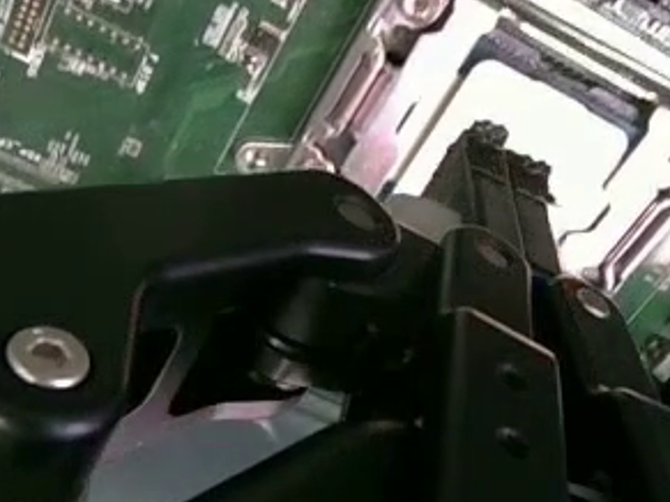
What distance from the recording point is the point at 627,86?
0.18 metres

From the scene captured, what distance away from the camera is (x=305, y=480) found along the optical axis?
0.256 feet

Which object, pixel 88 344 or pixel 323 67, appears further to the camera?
pixel 323 67

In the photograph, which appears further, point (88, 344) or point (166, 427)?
point (166, 427)

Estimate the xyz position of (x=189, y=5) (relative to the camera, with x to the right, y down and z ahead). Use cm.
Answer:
(-2.9, -5.0, 18.9)

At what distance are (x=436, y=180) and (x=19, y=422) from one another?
100mm

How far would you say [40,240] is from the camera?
86 mm

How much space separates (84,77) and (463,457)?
0.488 ft

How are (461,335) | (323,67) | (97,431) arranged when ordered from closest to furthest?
1. (97,431)
2. (461,335)
3. (323,67)

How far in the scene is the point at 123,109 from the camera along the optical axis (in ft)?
0.67

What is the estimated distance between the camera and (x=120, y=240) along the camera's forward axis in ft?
0.30

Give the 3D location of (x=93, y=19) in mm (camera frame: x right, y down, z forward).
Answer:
(-49, -47, 192)

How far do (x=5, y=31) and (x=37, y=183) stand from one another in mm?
36

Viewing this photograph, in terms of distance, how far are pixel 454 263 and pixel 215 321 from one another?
29mm

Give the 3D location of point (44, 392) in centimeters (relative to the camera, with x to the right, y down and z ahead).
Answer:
(-2.2, 1.1, 7.1)

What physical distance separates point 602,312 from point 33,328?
0.07 m

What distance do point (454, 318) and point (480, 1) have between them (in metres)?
0.10

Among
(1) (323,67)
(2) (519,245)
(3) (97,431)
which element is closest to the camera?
(3) (97,431)

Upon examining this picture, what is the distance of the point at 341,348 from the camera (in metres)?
0.11

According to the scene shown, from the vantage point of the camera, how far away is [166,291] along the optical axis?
90 millimetres

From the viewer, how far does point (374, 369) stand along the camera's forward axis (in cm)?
11.1

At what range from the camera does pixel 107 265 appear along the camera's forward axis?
0.09m

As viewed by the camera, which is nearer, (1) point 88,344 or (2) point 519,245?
(1) point 88,344
